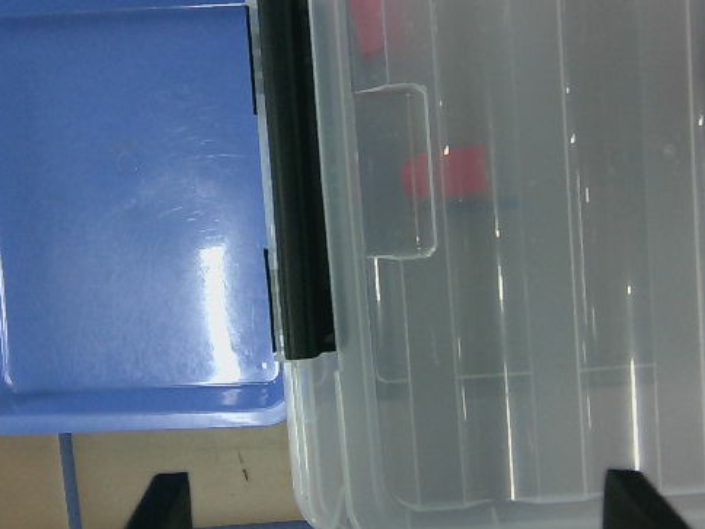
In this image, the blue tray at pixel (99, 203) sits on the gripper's left.
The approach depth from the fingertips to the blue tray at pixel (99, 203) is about 0.353 meters.
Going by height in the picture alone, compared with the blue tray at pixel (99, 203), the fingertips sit lower.
